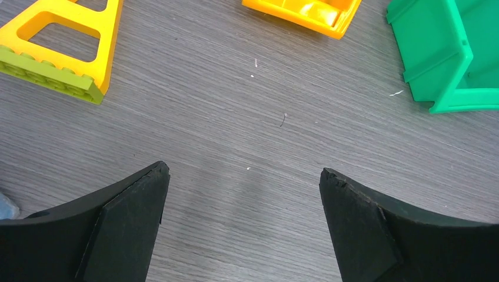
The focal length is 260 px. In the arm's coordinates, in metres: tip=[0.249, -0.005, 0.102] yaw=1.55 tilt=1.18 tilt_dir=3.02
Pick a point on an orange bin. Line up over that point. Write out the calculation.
Orange bin: at (325, 16)
Where the gripper would land: (221, 190)
Error right in the picture ≈ 0.101 m
Error up in the picture ≈ 0.186 m
Picture right, in the arm's axes = (cos(yaw), sin(yaw)) = (cos(1.55), sin(1.55)) = (0.021, 1.000)
Picture up, in the arm's axes = (-sin(yaw), cos(yaw)) = (-1.000, 0.021)
Move = error right × picture right + error up × picture up = 0.101 × (0.021, 1.000) + 0.186 × (-1.000, 0.021) = (-0.184, 0.105) m
New position = tip + move = (0.249, -0.005) + (-0.184, 0.105) = (0.065, 0.100) m
Length of the move = √((-0.184)² + 0.105²) = 0.212 m
Lined up before moving (within 0.02 m)? 0.212 ≥ 0.02, so no
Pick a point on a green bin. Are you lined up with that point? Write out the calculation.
Green bin: at (446, 29)
Where the gripper would land: (221, 190)
Error right in the picture ≈ 0.229 m
Error up in the picture ≈ 0.171 m
Picture right, in the arm's axes = (cos(yaw), sin(yaw)) = (cos(1.55), sin(1.55)) = (0.021, 1.000)
Picture up, in the arm's axes = (-sin(yaw), cos(yaw)) = (-1.000, 0.021)
Move = error right × picture right + error up × picture up = 0.229 × (0.021, 1.000) + 0.171 × (-1.000, 0.021) = (-0.166, 0.233) m
New position = tip + move = (0.249, -0.005) + (-0.166, 0.233) = (0.083, 0.228) m
Length of the move = √((-0.166)² + 0.233²) = 0.286 m
Lined up (within 0.02 m)? 0.286 ≥ 0.02, so no
